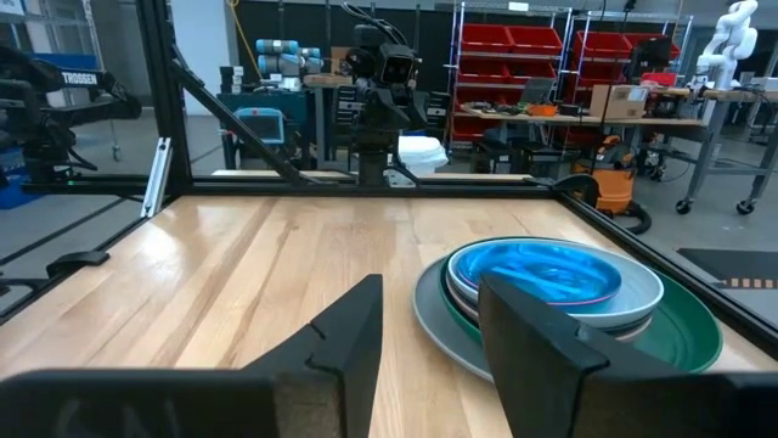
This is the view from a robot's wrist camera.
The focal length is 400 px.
distance gripper fingertips→the green plate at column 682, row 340? (Unit: inches)
14.5 inches.
